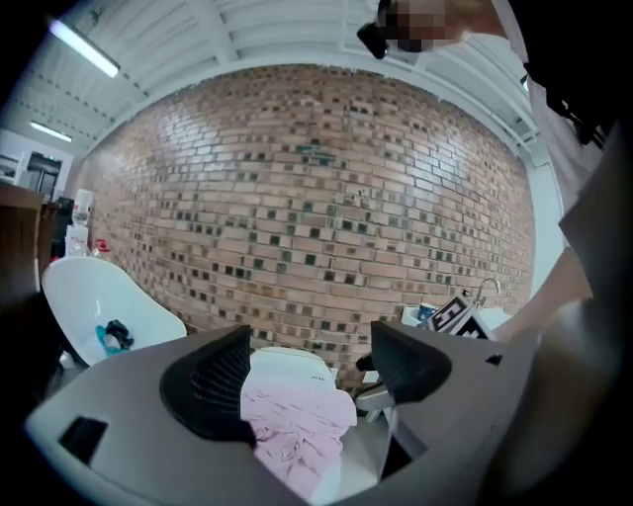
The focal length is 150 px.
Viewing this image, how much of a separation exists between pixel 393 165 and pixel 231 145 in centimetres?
90.0

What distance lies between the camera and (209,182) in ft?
2.247

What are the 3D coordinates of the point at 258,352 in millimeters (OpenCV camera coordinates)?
(-231, 414, 525)

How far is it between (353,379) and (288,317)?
0.540 metres

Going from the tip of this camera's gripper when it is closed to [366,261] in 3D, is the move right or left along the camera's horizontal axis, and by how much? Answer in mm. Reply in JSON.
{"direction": "right", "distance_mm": 233}

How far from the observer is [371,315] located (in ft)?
2.223

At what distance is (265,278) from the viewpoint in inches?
26.85

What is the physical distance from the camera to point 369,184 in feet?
2.216

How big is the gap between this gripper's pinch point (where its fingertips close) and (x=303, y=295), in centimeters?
59.4

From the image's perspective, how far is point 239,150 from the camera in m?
0.682

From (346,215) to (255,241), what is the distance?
446mm

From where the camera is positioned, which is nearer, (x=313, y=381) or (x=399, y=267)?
(x=313, y=381)

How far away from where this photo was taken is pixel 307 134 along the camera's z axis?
67.8 cm

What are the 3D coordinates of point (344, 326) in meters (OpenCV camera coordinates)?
(0.145, 0.367, 0.679)

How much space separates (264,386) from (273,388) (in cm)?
3.3

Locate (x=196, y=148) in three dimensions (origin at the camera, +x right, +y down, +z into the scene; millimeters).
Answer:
(-756, -659, 687)

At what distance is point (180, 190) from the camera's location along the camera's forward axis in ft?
2.257

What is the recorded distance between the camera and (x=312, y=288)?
2.229 ft

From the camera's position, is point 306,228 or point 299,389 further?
point 306,228

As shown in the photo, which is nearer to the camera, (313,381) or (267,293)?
(313,381)

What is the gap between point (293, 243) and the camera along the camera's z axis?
679 millimetres

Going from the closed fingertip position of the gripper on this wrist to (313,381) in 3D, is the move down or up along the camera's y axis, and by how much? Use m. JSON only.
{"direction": "down", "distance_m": 0.433}

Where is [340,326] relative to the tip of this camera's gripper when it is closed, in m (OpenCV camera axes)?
(0.118, 0.313, 0.570)

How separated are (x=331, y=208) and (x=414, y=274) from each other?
53.6 cm

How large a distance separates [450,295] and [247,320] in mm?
1131
